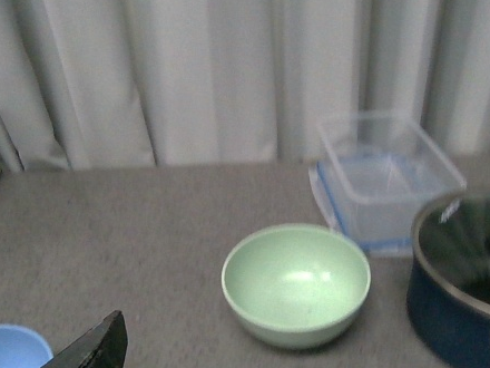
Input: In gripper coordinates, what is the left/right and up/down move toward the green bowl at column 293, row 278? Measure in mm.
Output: 22 mm to the right / 210 mm down.
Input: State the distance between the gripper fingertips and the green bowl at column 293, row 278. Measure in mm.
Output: About 360 mm.
